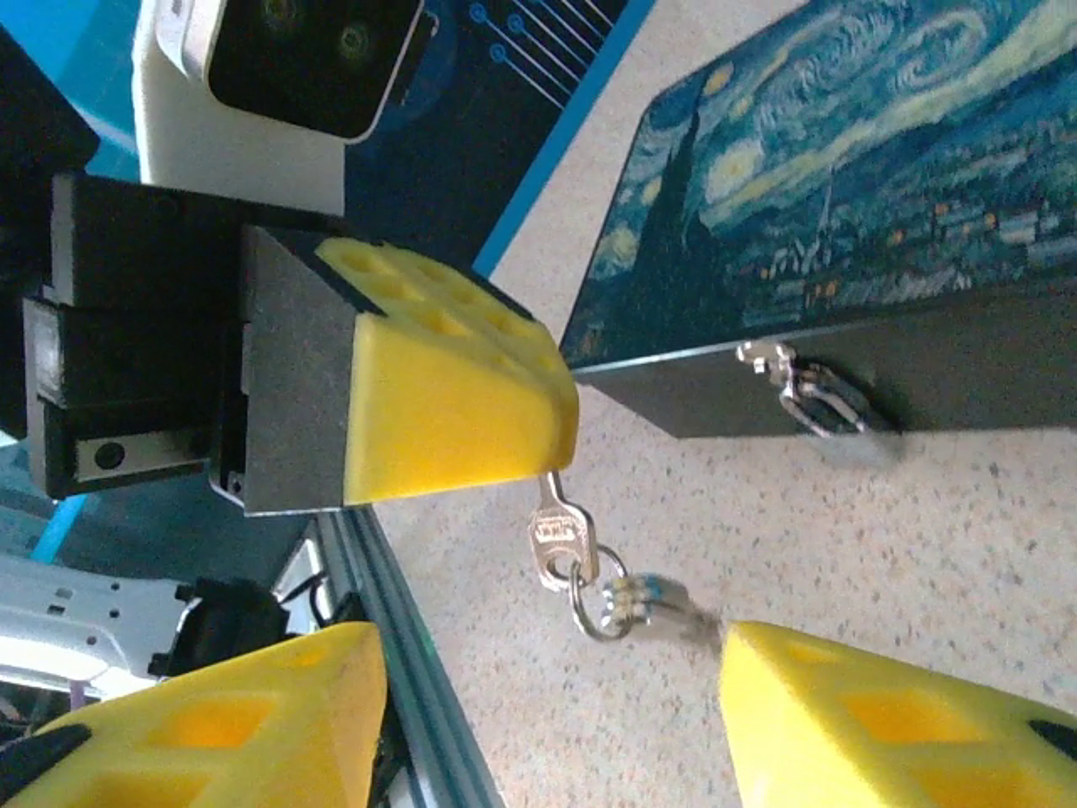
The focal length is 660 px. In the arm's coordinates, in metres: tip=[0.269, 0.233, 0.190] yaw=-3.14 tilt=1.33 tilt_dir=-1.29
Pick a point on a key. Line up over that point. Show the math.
Key: at (559, 529)
Going straight down, the gripper lands: below the image
Offset right in the image: about -0.007 m
Offset up in the image: about 0.028 m
Image right, in the arm's axes = (cos(yaw), sin(yaw)) = (cos(-3.14), sin(-3.14)) = (-1.000, -0.002)
Image up, in the arm's axes = (-sin(yaw), cos(yaw)) = (0.002, -1.000)
Move = offset right * image right + offset up * image up = -0.007 * (-1.000, -0.002) + 0.028 * (0.002, -1.000) = (0.007, -0.028) m
New position = tip + move = (0.269, 0.233) + (0.007, -0.028) = (0.276, 0.205) m
Length of the move = sqrt(0.007^2 + (-0.028)^2) = 0.029 m
Already lined up (within 0.02 m)? 0.029 >= 0.02, so no
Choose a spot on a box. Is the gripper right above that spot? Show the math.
Box: at (850, 192)
Going straight down, the gripper lands: below the image
Offset right in the image: about 0.053 m
Offset up in the image: about 0.166 m
Image right, in the arm's axes = (cos(yaw), sin(yaw)) = (cos(-3.14), sin(-3.14)) = (-1.000, -0.002)
Image up, in the arm's axes = (-sin(yaw), cos(yaw)) = (0.002, -1.000)
Move = offset right * image right + offset up * image up = 0.053 * (-1.000, -0.002) + 0.166 * (0.002, -1.000) = (-0.053, -0.166) m
New position = tip + move = (0.269, 0.233) + (-0.053, -0.166) = (0.216, 0.067) m
Length of the move = sqrt((-0.053)^2 + (-0.166)^2) = 0.174 m
Lined up (within 0.02 m)? 0.174 >= 0.02, so no
